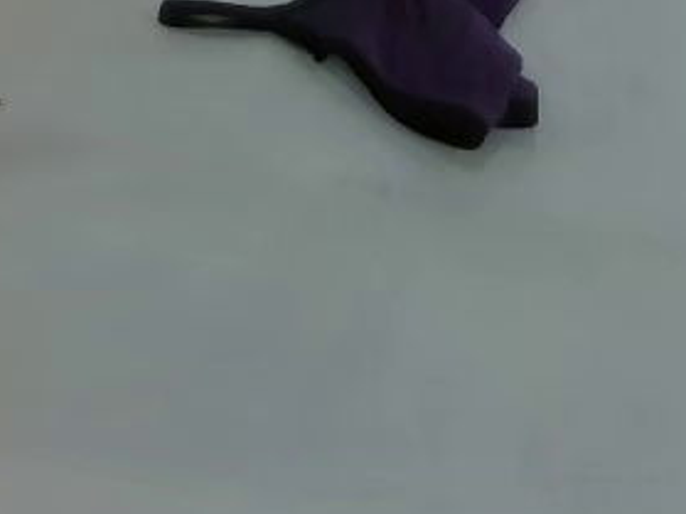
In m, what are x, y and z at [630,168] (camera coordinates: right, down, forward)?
(0.110, -0.034, 0.570)

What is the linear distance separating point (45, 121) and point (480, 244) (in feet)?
0.567

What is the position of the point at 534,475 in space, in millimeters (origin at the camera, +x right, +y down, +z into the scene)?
(65, 74, 504)

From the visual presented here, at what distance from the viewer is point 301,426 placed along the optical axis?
0.512 meters

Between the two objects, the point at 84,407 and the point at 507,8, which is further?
the point at 507,8

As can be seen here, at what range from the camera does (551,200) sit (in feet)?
1.844

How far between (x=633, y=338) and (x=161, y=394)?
0.552 feet

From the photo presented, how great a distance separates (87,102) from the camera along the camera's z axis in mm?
582

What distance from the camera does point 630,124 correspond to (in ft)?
1.906

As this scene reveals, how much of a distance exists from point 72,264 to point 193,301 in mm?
46

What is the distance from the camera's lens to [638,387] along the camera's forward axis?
1.713 feet

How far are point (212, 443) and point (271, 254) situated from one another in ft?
0.255

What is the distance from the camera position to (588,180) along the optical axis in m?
0.567

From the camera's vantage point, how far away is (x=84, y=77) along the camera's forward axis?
1.926ft

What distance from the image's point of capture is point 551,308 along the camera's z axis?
1.763 feet

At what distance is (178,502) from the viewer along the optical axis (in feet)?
1.631

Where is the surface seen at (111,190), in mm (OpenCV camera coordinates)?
(-86, -25, 560)

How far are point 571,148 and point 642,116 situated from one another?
0.109ft

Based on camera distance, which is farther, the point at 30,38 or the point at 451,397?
the point at 30,38

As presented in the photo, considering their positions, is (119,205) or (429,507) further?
(119,205)
